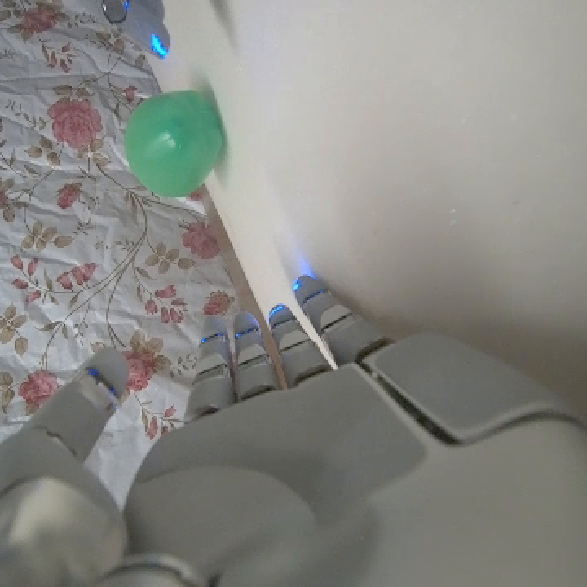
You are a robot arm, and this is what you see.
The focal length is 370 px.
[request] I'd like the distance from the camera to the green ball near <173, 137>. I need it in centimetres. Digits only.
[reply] 24.7
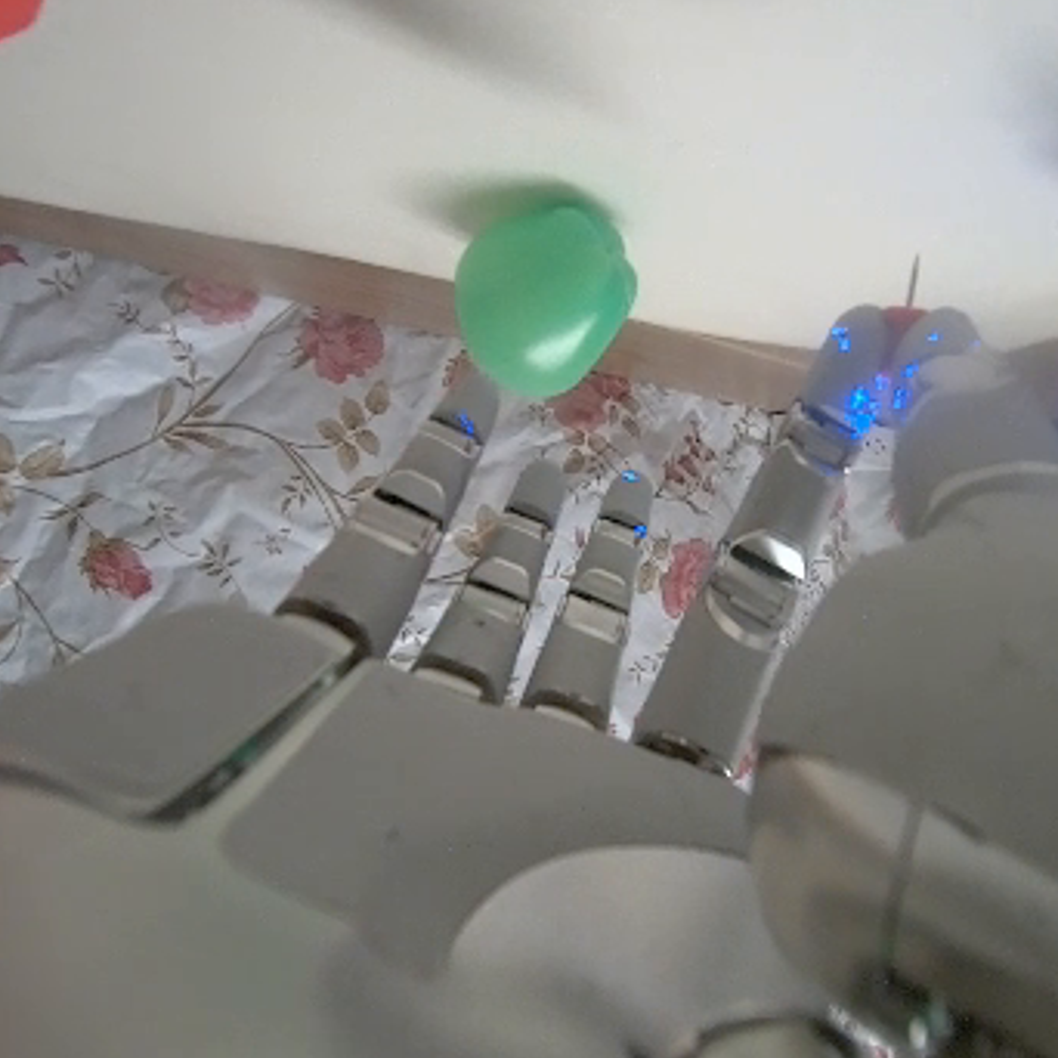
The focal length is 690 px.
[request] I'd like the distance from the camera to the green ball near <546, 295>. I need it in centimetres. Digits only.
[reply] 27.3
